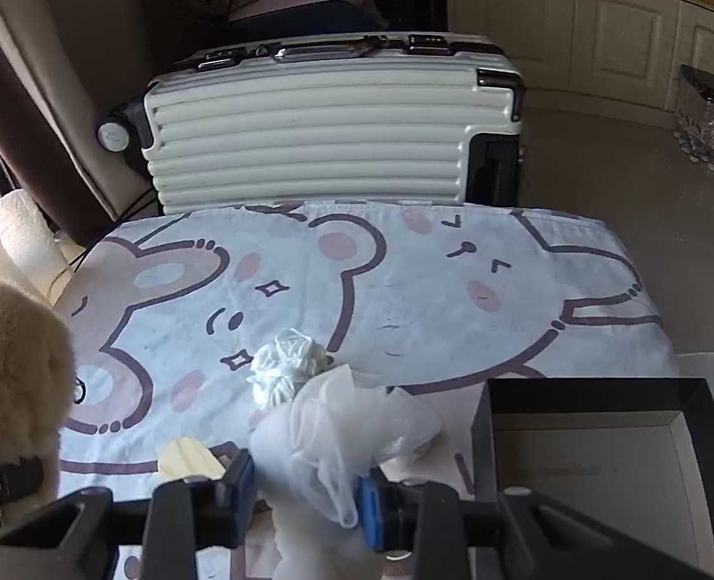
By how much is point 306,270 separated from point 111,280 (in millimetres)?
255

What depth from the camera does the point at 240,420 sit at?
1.246 feet

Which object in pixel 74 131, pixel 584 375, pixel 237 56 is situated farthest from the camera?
pixel 237 56

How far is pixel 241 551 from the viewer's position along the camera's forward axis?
29.5 cm

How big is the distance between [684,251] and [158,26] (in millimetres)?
1093

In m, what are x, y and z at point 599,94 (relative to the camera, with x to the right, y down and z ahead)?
(0.741, -0.610, 1.215)

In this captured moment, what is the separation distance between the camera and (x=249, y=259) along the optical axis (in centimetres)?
53.9

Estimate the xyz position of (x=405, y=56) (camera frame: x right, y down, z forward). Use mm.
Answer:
(64, -283, 521)

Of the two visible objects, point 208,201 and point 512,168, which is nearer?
point 512,168

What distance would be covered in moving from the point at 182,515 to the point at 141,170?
66.4 centimetres

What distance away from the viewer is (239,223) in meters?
0.585

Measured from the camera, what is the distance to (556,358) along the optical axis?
40.9 centimetres

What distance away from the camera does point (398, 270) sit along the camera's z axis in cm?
50.9

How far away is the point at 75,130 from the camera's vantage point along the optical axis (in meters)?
0.511

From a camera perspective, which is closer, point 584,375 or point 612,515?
point 612,515

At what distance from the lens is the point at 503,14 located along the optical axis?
3.635 ft

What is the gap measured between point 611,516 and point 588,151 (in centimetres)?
104.7
